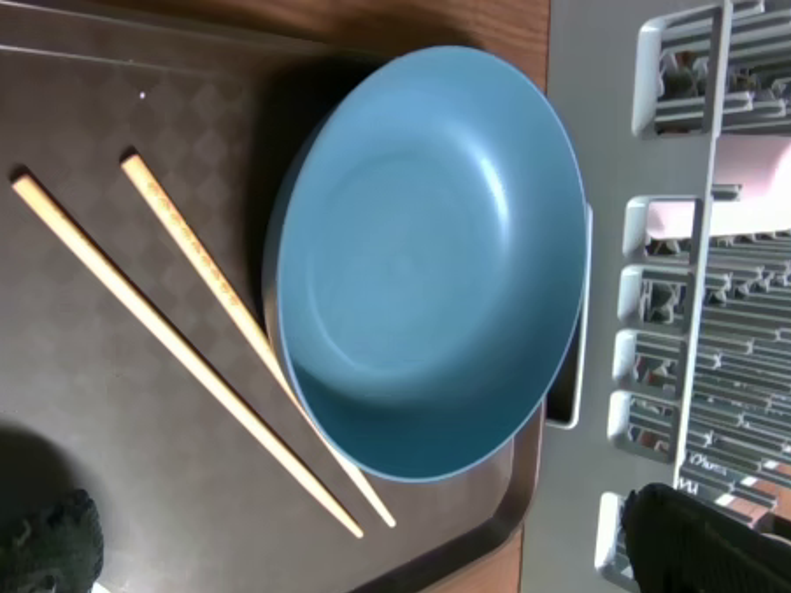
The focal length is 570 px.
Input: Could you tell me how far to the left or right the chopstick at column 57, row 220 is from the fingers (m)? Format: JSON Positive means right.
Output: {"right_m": -0.108}
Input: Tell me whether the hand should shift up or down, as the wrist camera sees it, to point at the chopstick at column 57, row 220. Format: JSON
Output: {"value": "up"}
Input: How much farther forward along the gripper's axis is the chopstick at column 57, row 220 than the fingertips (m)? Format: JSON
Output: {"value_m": 0.127}
